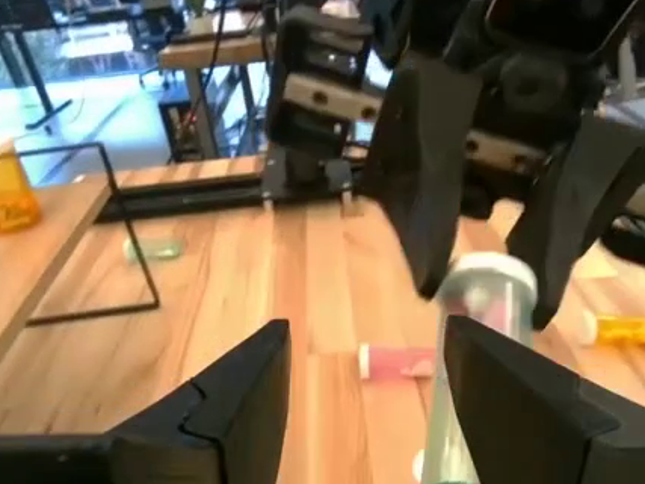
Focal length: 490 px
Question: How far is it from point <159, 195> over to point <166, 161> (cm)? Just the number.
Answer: 235.6

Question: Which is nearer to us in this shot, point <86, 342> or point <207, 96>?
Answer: point <86, 342>

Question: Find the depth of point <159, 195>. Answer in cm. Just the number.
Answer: 72.4

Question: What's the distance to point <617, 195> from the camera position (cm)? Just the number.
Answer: 15.7

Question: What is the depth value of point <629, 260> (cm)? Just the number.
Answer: 20.0

